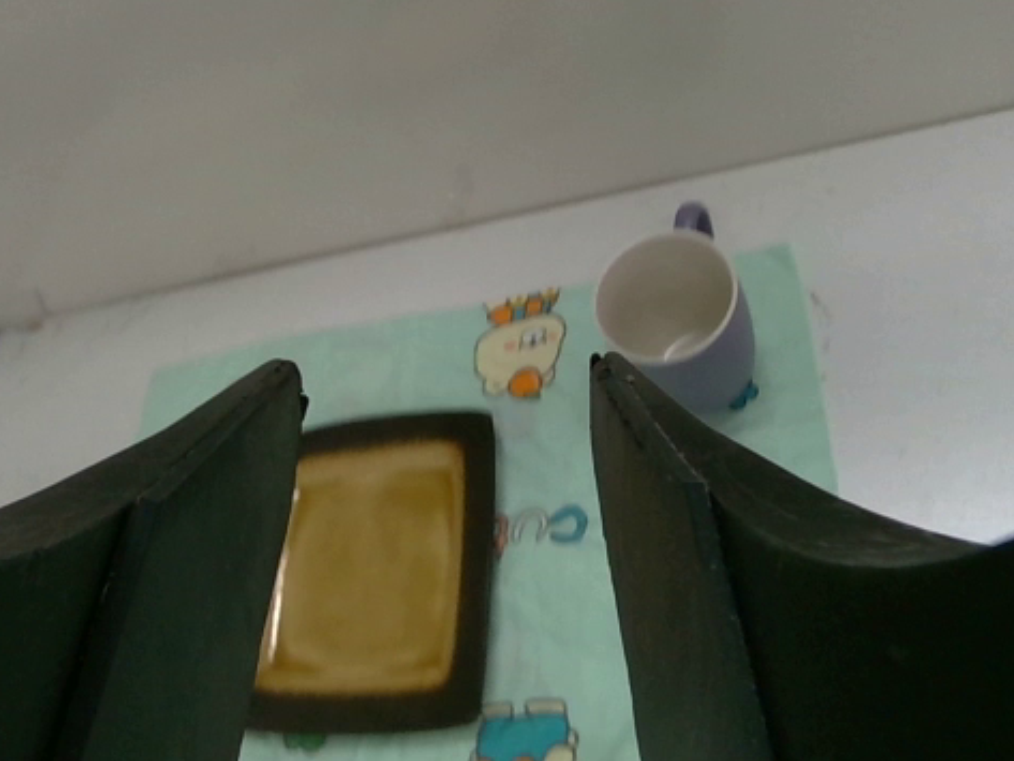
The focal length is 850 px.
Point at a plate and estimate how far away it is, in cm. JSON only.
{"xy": [376, 629], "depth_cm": 53.4}
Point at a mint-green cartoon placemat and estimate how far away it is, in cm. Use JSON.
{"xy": [558, 697], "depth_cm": 46.9}
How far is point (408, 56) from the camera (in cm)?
54.8
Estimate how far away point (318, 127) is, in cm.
61.1
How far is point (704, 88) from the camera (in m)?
0.55
